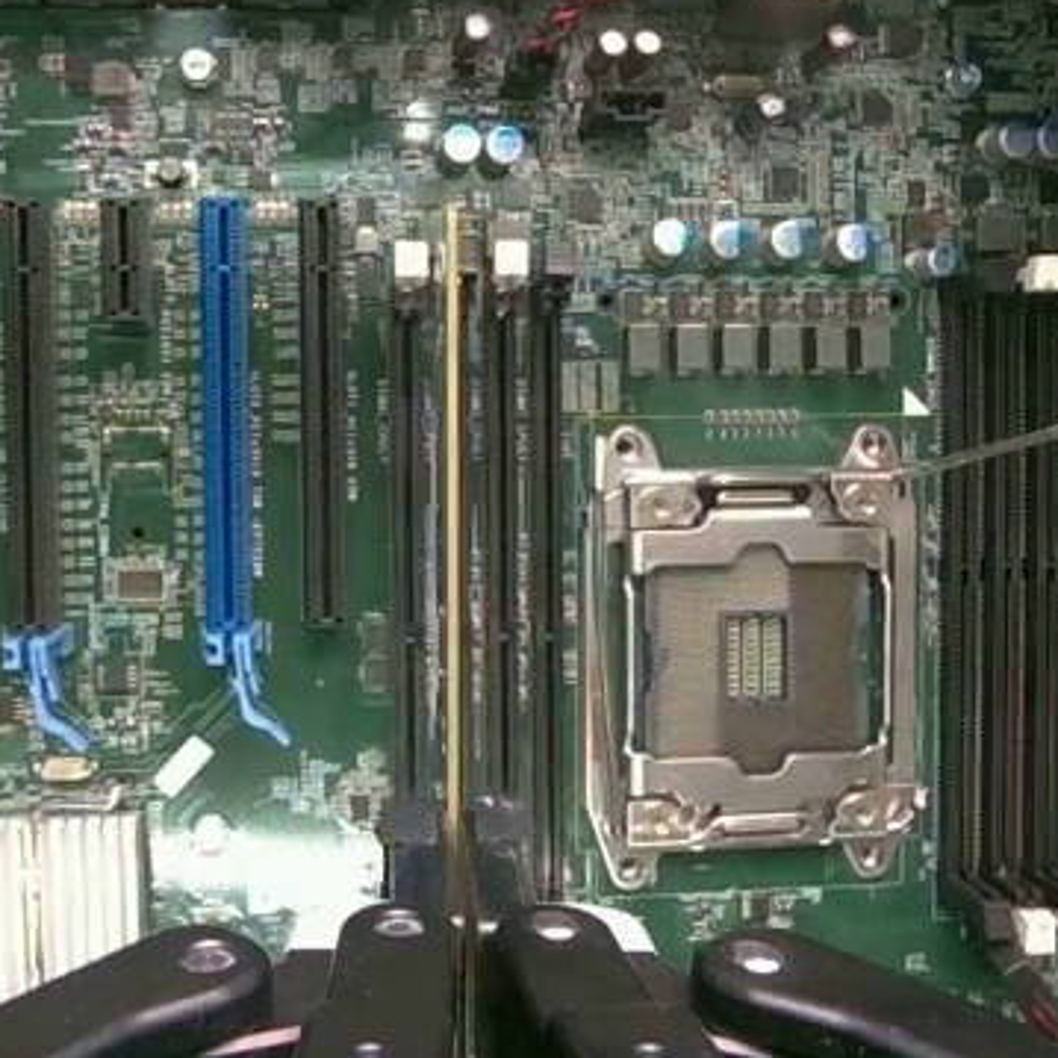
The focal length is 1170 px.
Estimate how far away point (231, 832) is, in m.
0.251
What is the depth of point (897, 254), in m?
0.260
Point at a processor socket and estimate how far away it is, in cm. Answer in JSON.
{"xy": [750, 655], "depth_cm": 25.7}
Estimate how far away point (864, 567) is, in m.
0.258
